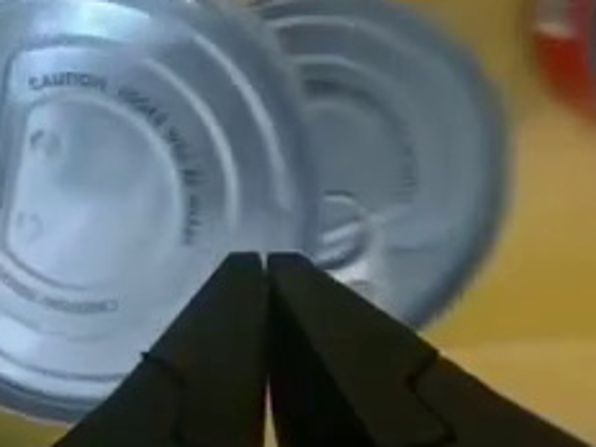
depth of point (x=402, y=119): 7.0 inches
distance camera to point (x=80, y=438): 2.4 inches
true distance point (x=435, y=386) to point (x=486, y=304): 6.6 inches
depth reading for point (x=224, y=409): 2.6 inches
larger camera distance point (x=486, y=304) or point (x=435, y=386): point (x=486, y=304)
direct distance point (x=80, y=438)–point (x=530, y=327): 7.7 inches
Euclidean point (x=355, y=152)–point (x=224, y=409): 4.6 inches
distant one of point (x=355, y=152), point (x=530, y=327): point (x=530, y=327)
